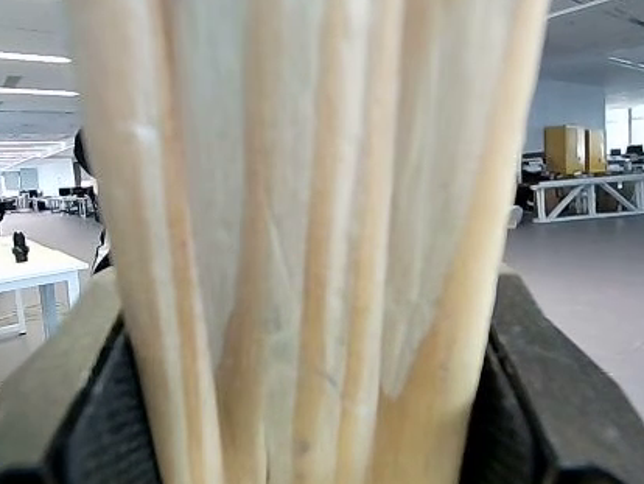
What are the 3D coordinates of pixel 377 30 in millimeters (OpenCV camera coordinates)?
(6, -23, 52)

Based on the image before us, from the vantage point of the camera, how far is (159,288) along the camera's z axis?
0.060 meters

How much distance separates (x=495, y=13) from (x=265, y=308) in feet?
0.143

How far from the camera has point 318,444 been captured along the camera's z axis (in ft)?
0.221

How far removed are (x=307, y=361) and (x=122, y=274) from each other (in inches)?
1.05

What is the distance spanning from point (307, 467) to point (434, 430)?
19mm

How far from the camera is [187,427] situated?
0.220ft

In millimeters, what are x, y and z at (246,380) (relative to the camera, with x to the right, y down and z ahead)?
(-10, 19, 65)

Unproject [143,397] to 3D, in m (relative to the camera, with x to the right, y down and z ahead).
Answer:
(-0.025, 0.022, 0.067)

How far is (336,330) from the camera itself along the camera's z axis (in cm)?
6.2

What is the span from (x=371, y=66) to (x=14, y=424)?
58 mm

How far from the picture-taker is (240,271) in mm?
60

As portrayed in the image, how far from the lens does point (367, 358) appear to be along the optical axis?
0.063 m

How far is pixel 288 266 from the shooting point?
0.196 ft

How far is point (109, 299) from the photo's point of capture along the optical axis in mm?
69

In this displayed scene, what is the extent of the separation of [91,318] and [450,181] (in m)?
0.052

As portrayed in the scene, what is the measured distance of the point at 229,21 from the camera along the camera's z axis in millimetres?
52
